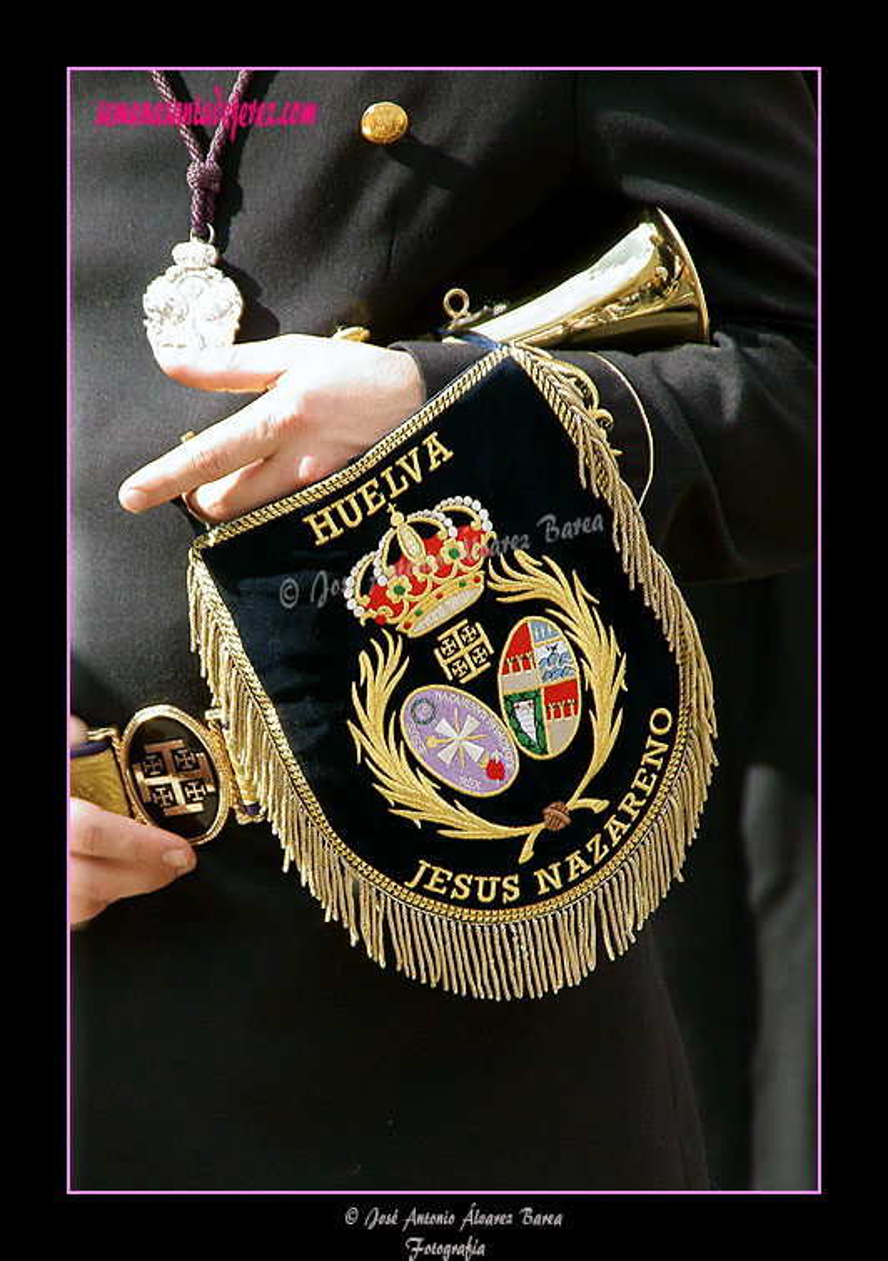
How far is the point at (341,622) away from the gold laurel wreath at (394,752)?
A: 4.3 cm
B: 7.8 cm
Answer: B: 7.8 cm
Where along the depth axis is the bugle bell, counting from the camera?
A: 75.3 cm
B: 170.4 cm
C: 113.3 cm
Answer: C: 113.3 cm
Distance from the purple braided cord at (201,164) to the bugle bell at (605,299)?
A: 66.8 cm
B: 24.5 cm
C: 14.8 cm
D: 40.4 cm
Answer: B: 24.5 cm
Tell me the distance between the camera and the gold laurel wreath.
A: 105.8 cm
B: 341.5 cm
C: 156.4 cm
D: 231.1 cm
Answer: A: 105.8 cm
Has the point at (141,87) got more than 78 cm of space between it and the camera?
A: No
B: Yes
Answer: B: Yes
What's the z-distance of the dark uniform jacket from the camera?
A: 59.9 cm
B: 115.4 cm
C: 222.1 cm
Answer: B: 115.4 cm
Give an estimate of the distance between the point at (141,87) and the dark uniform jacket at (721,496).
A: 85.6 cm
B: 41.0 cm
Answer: B: 41.0 cm
